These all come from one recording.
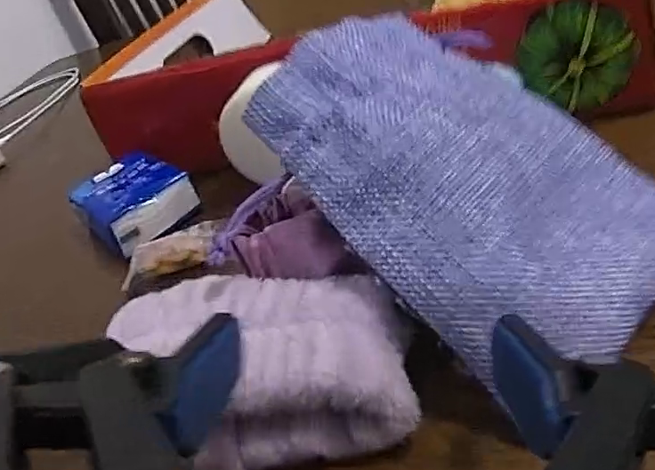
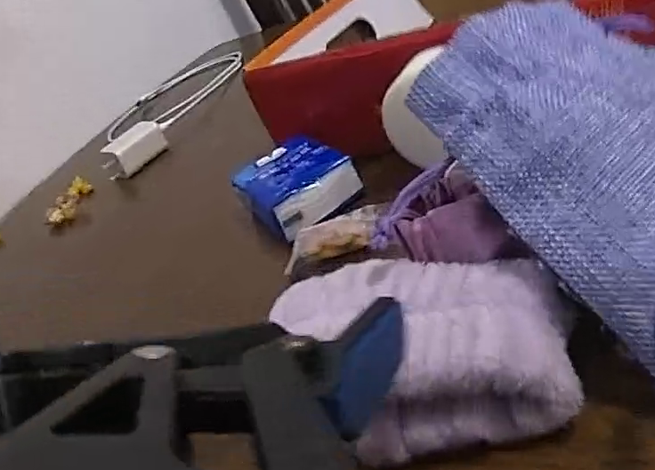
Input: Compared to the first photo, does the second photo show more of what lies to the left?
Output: yes
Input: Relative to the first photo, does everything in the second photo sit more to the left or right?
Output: right
